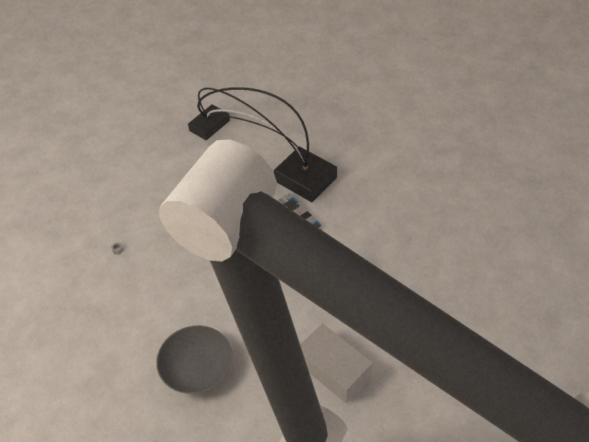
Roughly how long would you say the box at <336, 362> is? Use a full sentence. The length of the box at <336, 362> is about 0.15 meters.
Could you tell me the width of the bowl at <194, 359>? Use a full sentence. The real width of the bowl at <194, 359> is roughly 0.16 meters.
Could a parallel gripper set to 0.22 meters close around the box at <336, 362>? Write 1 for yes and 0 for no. 1
